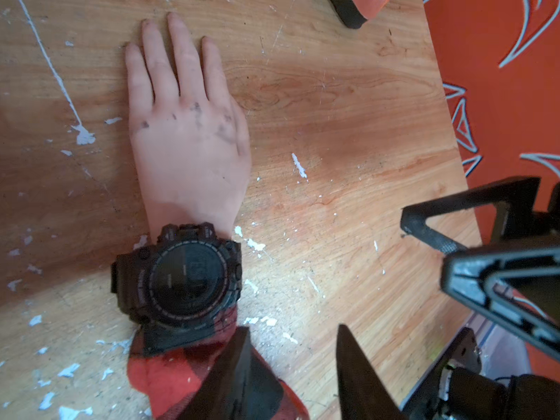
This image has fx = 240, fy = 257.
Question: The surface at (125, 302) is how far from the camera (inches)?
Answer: Around 5.0 inches

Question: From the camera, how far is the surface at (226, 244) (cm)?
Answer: Around 14.5 centimeters

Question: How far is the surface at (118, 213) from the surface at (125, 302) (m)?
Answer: Around 0.069 meters

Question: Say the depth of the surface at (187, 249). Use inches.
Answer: Around 5.2 inches

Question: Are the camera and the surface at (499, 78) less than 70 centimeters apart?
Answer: Yes

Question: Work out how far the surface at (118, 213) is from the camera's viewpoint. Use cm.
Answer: Around 17.0 centimeters

